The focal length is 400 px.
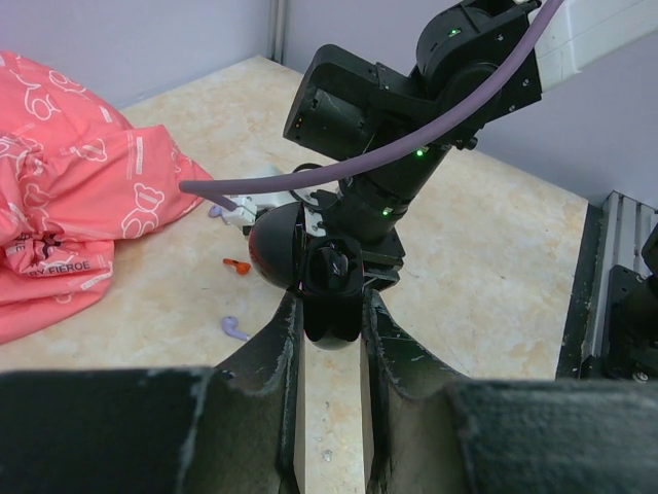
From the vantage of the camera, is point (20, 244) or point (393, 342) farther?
point (20, 244)

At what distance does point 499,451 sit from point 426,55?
0.27m

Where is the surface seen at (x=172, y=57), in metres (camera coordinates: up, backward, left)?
(0.324, -0.677, 0.276)

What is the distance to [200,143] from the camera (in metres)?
0.60

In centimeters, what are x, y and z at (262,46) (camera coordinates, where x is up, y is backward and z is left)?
(43.3, -86.1, 15.4)

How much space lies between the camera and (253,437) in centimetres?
5.6

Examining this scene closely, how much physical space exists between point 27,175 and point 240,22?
0.55m

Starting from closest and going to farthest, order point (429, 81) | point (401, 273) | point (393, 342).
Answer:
1. point (393, 342)
2. point (429, 81)
3. point (401, 273)

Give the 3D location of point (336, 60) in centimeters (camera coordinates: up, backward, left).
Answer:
(11.8, -25.2, -0.2)

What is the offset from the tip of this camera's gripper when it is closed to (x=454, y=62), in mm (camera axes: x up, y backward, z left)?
(129, -88, -71)

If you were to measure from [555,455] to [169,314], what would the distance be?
0.41m

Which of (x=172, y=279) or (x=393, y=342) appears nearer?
(x=393, y=342)

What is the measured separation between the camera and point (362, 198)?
12.56 inches

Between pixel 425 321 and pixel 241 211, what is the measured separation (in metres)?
0.24

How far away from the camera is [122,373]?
0.118 feet

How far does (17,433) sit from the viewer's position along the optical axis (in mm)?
32

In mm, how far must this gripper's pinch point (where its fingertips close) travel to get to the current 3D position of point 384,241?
216

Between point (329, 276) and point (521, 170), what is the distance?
29.11 inches

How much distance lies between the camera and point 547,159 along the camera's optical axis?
28.41 inches

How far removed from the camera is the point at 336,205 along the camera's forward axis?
340 mm

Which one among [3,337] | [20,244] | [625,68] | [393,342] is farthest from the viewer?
[625,68]

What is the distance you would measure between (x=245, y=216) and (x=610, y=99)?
2.061ft

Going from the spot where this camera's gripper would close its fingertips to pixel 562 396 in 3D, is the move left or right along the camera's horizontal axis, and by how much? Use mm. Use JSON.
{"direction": "right", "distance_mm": 18}

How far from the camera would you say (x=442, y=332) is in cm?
43.9

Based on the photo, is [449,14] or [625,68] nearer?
[449,14]

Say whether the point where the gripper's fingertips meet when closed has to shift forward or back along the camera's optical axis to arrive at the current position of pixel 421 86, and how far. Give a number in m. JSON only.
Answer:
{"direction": "forward", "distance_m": 0.121}

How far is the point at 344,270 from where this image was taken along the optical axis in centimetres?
12.4
